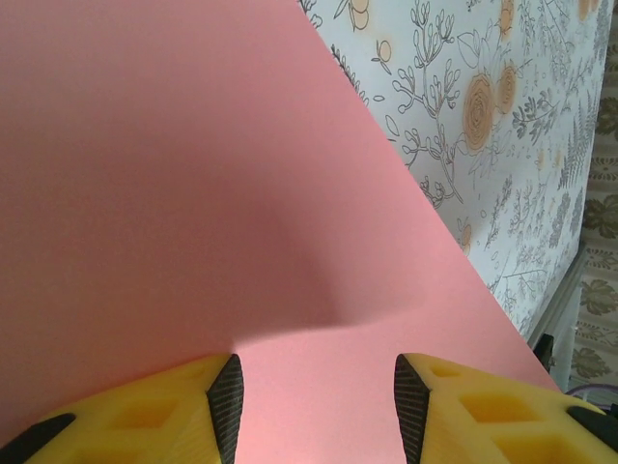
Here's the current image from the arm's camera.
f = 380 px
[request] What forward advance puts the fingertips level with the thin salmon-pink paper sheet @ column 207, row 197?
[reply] 1.2 cm.
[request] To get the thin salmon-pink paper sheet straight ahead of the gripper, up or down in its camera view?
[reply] Up.
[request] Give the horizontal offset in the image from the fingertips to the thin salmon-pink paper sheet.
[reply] Left 2.6 cm.
